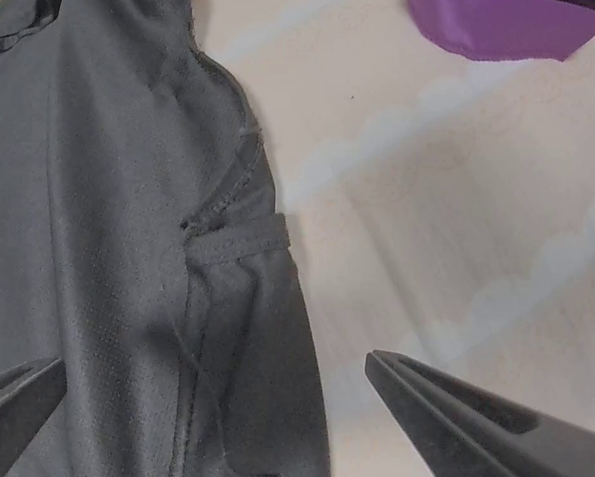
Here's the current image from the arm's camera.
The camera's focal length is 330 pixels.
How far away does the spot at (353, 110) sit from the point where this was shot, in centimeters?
13.0 cm
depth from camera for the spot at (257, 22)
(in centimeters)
14.4 cm
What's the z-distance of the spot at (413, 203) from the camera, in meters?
0.122 m
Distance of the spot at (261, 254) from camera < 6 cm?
No
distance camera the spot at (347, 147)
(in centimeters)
12.8 cm
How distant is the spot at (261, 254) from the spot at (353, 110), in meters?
0.069 m
